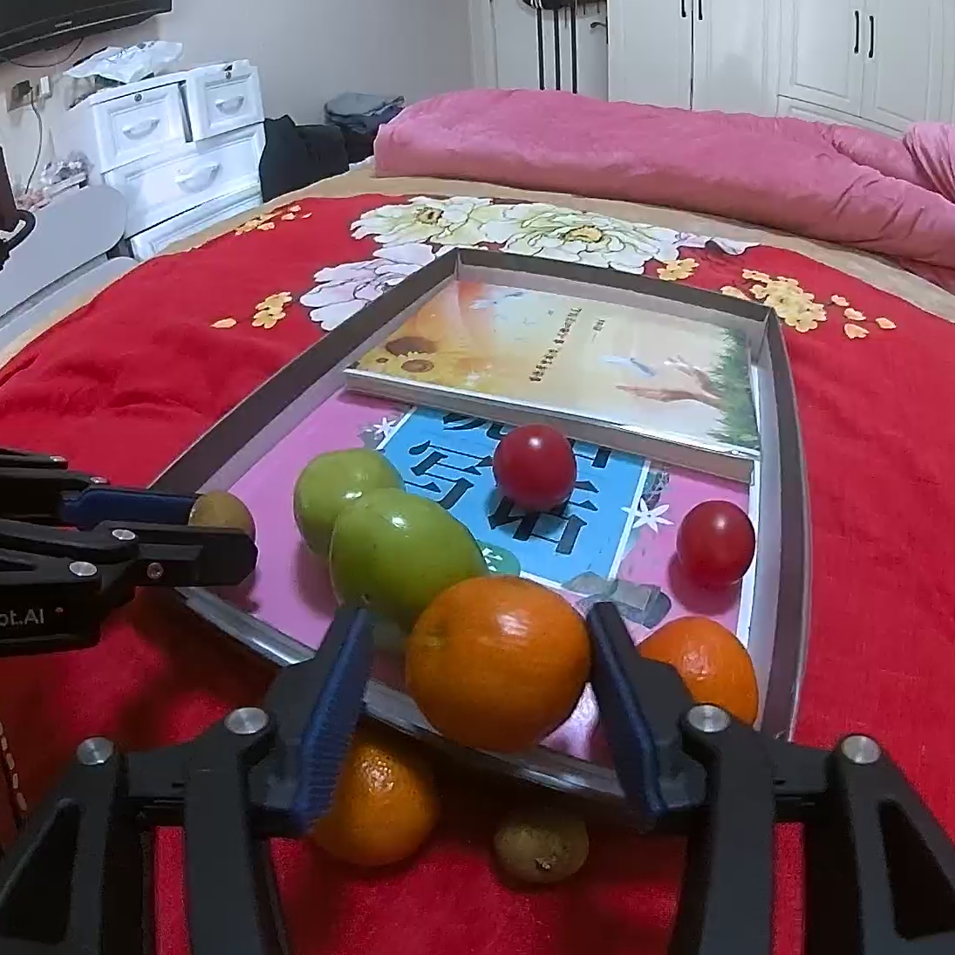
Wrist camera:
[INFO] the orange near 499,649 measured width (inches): 1.5
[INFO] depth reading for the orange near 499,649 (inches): 3.9
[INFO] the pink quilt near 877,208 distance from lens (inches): 18.4
